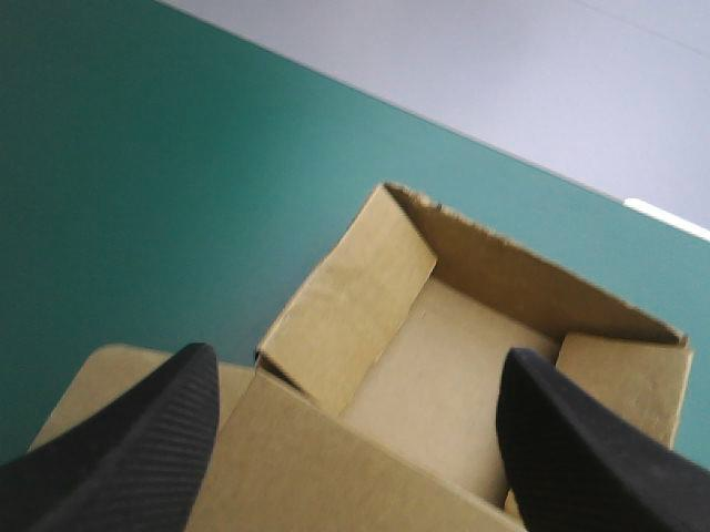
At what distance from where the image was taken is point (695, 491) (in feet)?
0.23

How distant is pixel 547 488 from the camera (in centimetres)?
9.7

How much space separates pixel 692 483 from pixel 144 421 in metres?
0.08

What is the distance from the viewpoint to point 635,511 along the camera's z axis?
68mm

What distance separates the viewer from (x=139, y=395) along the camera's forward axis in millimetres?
94

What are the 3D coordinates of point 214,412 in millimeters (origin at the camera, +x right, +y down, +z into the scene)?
(-30, 37, 119)

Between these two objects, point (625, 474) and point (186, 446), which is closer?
point (625, 474)

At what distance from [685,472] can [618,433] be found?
11mm

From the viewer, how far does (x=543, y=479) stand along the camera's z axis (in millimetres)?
98

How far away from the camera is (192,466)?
0.11m

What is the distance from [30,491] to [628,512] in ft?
0.24

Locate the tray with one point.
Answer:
[444, 331]

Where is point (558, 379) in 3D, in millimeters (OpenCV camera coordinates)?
(38, 26, 104)

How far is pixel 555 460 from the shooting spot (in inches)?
3.68

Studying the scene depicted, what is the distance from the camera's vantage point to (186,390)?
100mm
